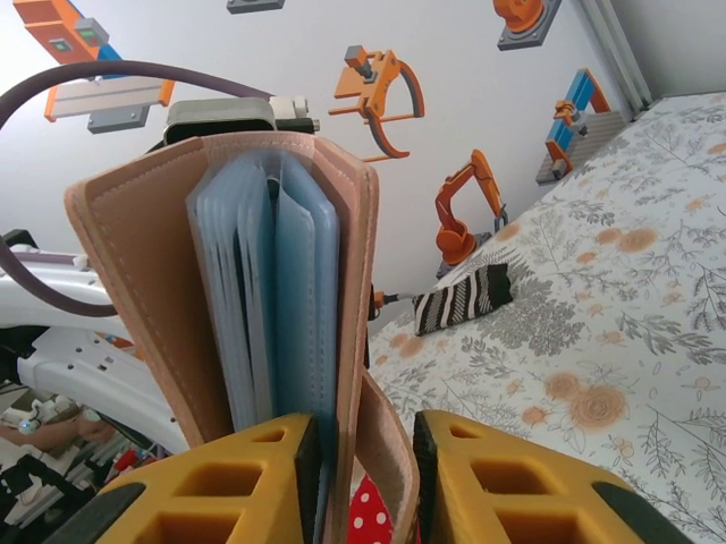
Please tell me the depth of the spot at (56, 234) as seen from the camera. Measure in metres. Roughly is fine. Answer in JSON.
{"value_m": 0.67}
Need the farther of the card holder at (136, 272) and the spot at (279, 104) from the camera. Answer in JSON.
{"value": "spot at (279, 104)"}
Tell me the distance between the card holder at (136, 272) and the spot at (323, 365). Measure in metres. Roughly is fine. Answer in JSON.
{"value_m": 0.04}
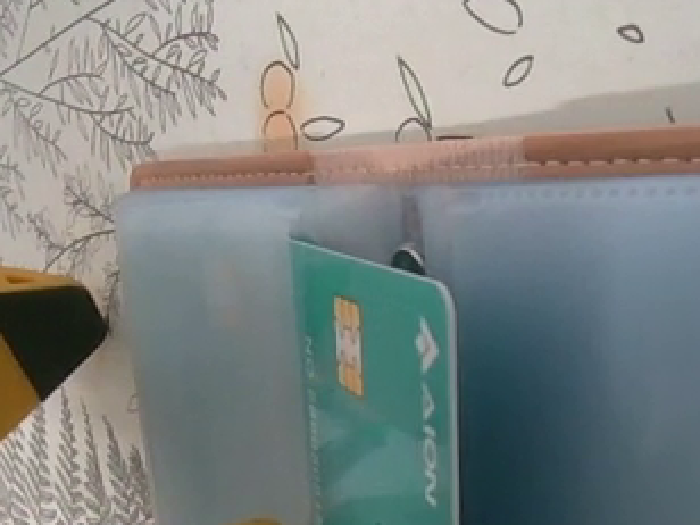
Please tell me the depth of the teal credit card at (389, 480) as seen from the camera. Measure in metres. Roughly is fine. Answer in JSON.
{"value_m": 0.10}
Tell me the distance between the spot at (489, 442) and the spot at (394, 380). Measure in metres. Roughly is fine. Answer in JSON.
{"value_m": 0.02}
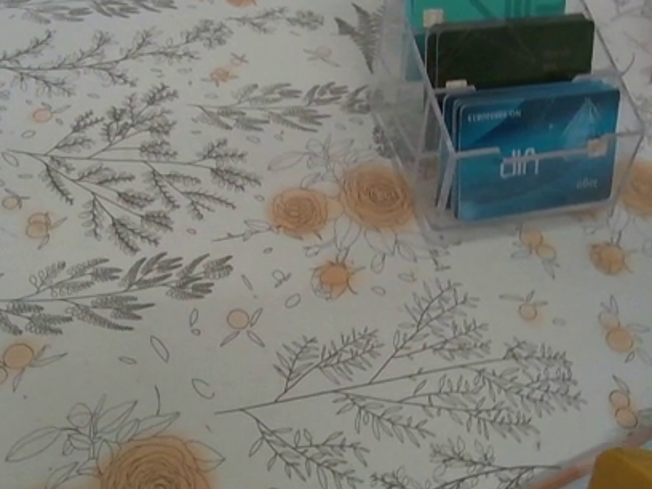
Please tell me the depth of the spot at (606, 96) as seen from the camera. Measure in metres. Roughly is fine. Answer in JSON.
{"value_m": 0.31}
Tell me the distance between the spot at (606, 96) and the spot at (542, 27). Measure in metres. Roughly is fine. Answer in JSON.
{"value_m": 0.04}
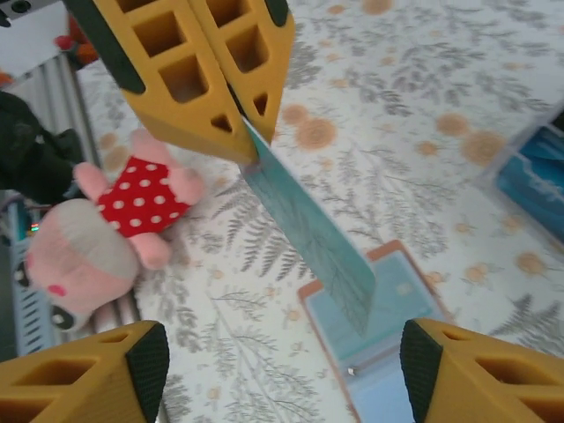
Please tell me the depth of the teal credit card at (311, 236) as seen from the camera. Measure in metres. Roughly is fine. Answer in JSON.
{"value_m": 0.11}
Tell me the distance between the spot at (115, 287) and the spot at (163, 236). Measure in metres. Roughly is fine. Answer in JSON.
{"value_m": 0.08}
